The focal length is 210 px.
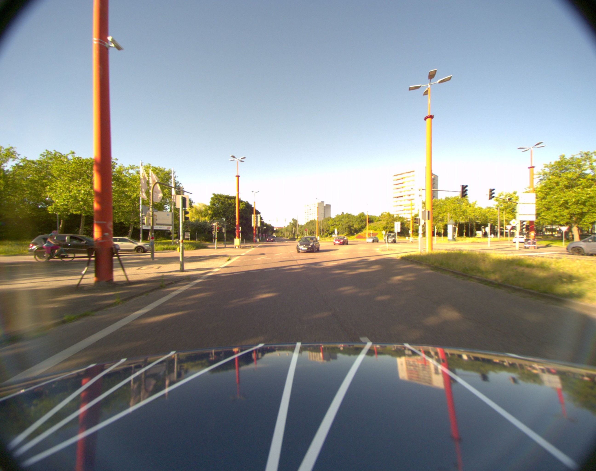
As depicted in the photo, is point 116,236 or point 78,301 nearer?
point 78,301

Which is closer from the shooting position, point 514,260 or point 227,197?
point 514,260

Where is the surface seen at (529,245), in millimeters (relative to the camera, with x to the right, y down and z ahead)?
(28264, 955, 25673)

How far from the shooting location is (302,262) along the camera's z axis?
13174 millimetres

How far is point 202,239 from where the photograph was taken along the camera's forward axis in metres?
53.1

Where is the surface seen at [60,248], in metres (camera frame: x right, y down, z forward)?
(-14.67, 0.64, 12.87)

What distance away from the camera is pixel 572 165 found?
3836cm

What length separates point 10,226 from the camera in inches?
1574

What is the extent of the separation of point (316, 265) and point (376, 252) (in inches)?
384

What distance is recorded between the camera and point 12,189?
27.6 m

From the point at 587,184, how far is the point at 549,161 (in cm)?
687

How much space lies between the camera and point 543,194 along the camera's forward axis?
38.8 metres

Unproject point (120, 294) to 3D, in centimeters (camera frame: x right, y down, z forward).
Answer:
(-527, 168, 617)

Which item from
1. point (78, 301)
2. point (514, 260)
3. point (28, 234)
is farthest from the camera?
point (28, 234)

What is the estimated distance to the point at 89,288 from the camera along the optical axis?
7.13 metres

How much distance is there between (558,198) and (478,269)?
49.8m

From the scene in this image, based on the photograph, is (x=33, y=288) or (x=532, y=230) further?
(x=532, y=230)

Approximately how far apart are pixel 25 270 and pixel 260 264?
440 inches

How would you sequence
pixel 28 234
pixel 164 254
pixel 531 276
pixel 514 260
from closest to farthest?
1. pixel 531 276
2. pixel 514 260
3. pixel 164 254
4. pixel 28 234

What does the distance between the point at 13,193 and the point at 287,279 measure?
1772 inches

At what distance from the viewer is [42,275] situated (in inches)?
365

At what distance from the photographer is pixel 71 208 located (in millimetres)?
20316

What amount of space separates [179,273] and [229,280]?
2929 millimetres
